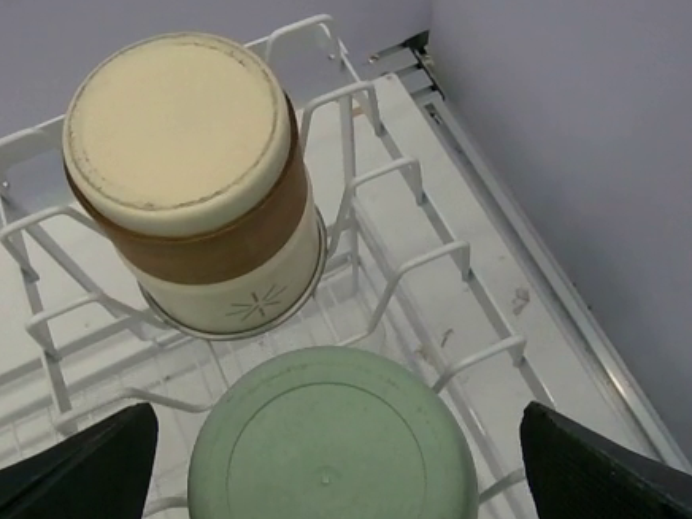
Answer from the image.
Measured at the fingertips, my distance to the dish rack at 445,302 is 14 in.
